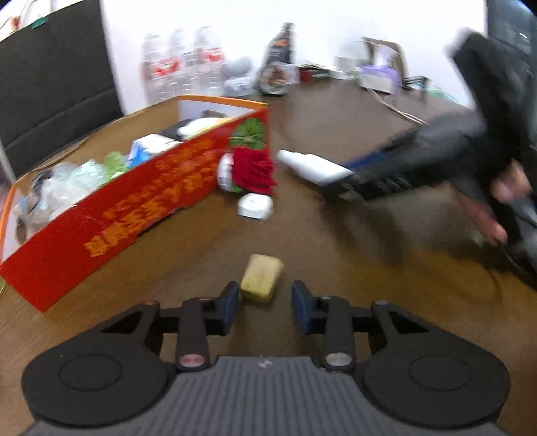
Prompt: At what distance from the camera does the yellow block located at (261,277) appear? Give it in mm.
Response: Roughly 163 mm.

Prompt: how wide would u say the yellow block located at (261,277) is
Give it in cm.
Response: Best guess: 2.3 cm.

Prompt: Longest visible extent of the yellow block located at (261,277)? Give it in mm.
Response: Looks like 34 mm.

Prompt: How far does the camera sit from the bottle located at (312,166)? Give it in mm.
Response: That's 245 mm.

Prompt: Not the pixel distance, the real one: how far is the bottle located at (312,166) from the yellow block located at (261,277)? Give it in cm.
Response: Just about 13.4 cm.

